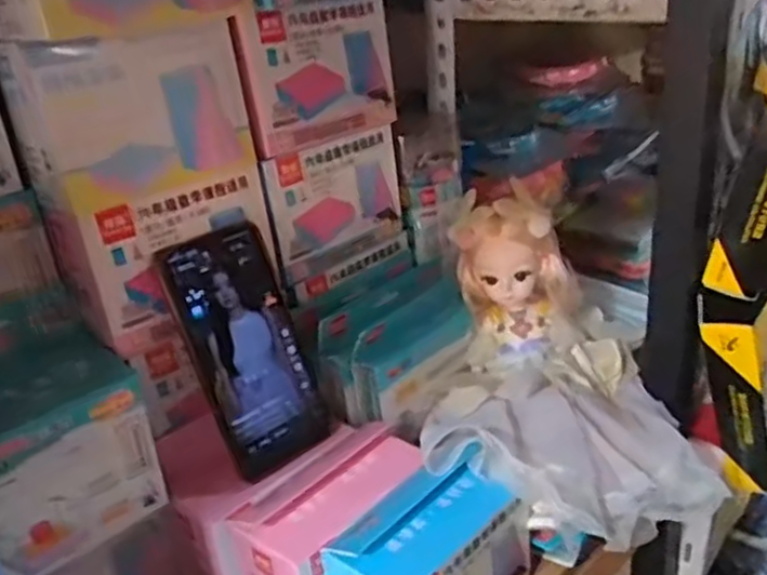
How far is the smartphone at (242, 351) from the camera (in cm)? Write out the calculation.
Edge pixels: (200, 235), (288, 462)
True size across the view ≈ 16.5 cm
Size in pixels = sqrt((288 - 200)^2 + (462 - 235)^2) = 243 px
Focal length ≈ 750 px
Distance from the camera = focal length * true size / size in pixels = 750 * 16.5 / 243 = 50.9 cm
